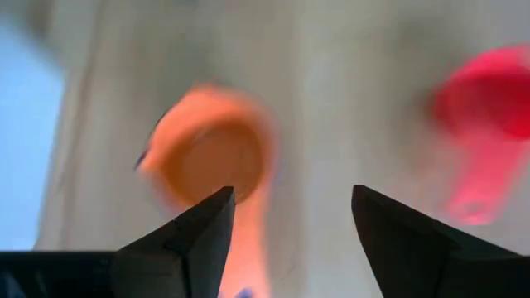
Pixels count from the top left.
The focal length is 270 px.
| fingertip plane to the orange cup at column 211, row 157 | 11.1 centimetres |
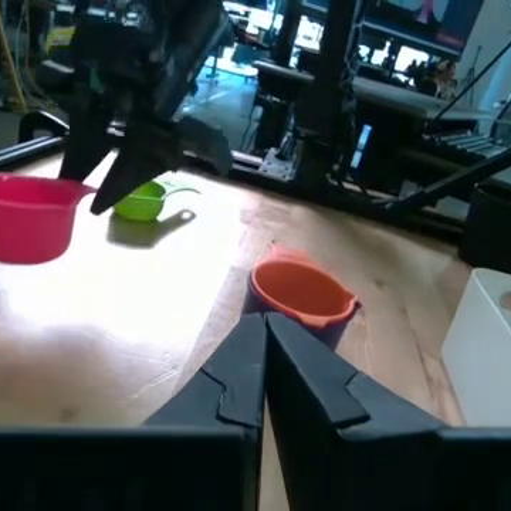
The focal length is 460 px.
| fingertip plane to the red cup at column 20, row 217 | 18.6 centimetres |
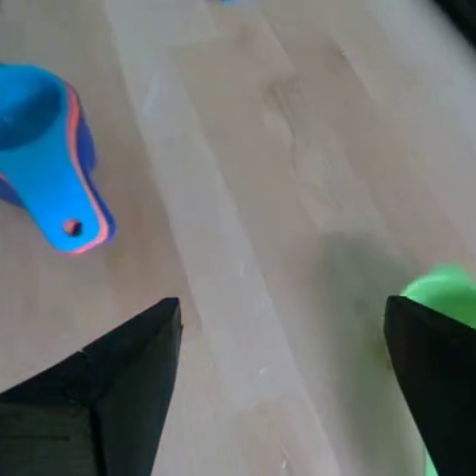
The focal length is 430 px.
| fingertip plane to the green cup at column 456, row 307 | 11.9 centimetres |
